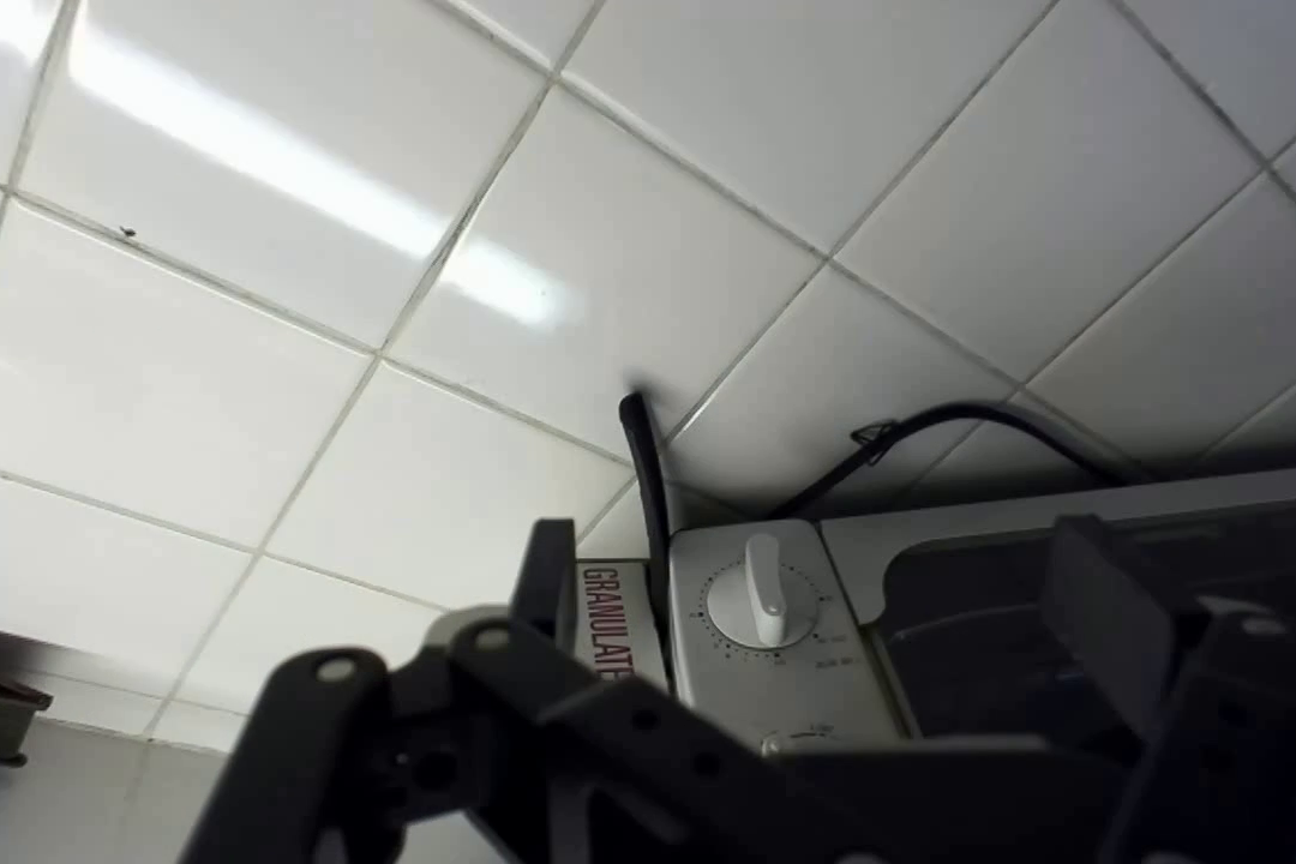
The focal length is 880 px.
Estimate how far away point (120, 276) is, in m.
0.280
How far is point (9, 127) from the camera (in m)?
0.248
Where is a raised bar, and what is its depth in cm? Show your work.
Pixel: (763, 579)
Edges: (759, 535), (773, 646)
Size in the image = √((773 - 759)² + (646 - 535)²) = 112 px
Real size ≈ 4.0 cm
Depth = focal length × real size / size in the image = 880 × 4.0 / 112 = 31.4 cm
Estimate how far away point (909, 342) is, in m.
0.335
